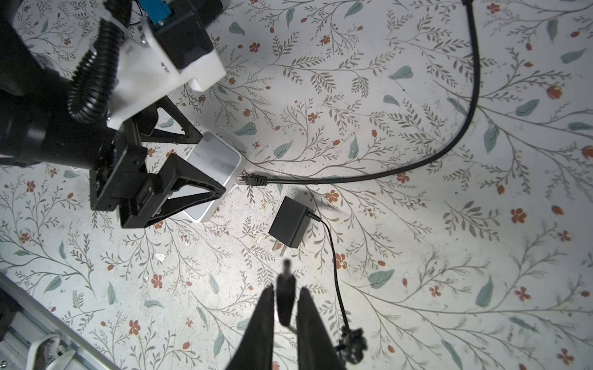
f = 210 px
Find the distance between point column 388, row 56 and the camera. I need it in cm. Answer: ~29 centimeters
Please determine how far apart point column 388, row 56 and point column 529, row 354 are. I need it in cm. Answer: ~36 centimeters
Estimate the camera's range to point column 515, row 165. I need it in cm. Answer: ~25 centimeters
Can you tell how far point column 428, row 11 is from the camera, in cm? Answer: ~29 centimeters
